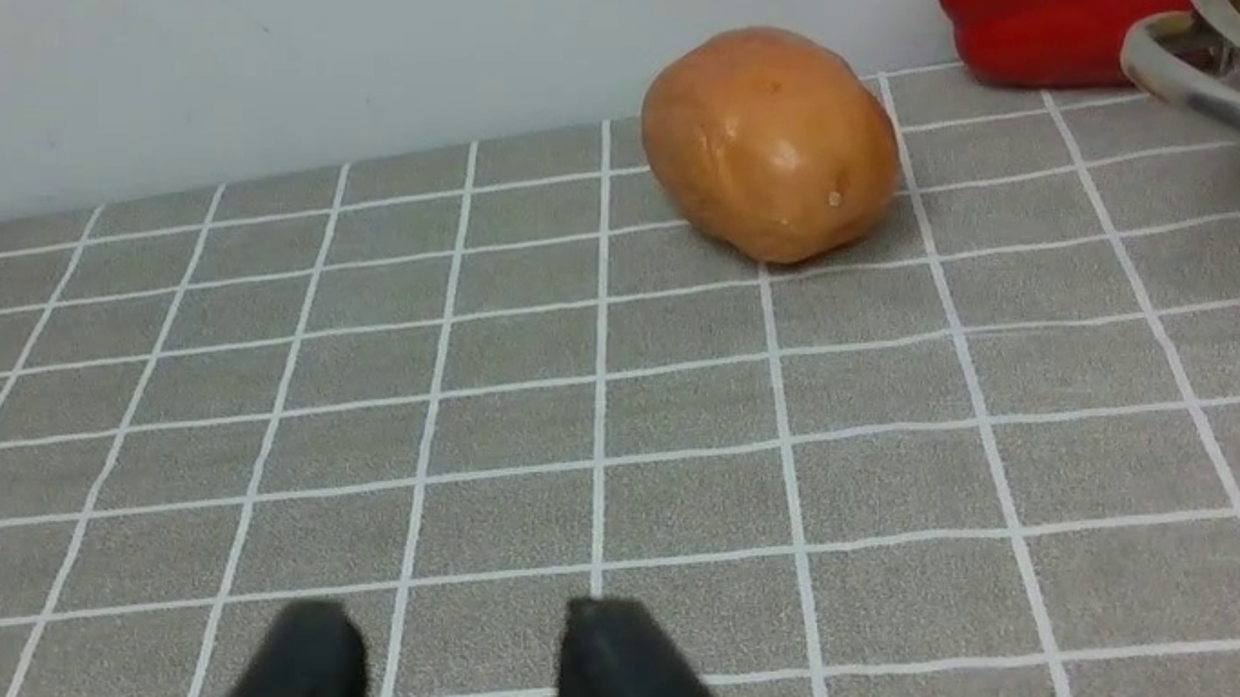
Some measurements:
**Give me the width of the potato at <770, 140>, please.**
About 6.3 cm, judging by the image.

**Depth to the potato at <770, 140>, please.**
Close to 45.7 cm.

